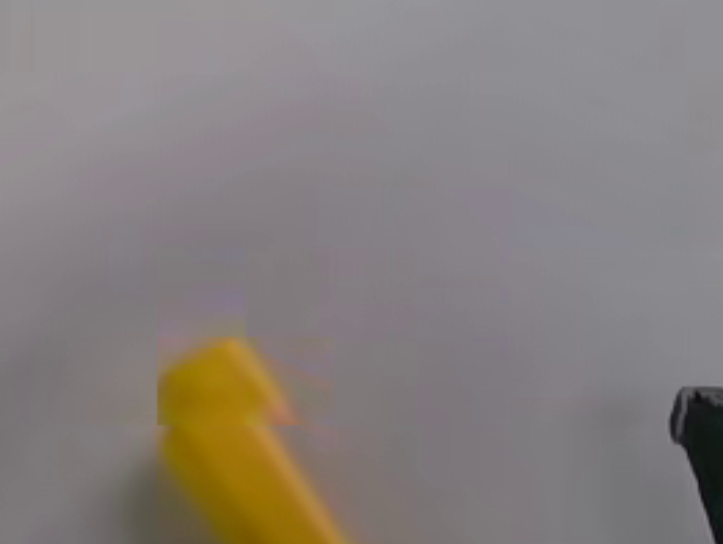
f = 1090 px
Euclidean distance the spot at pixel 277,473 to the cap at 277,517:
0.5 cm
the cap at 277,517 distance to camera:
10.7 cm
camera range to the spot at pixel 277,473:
10.9 cm
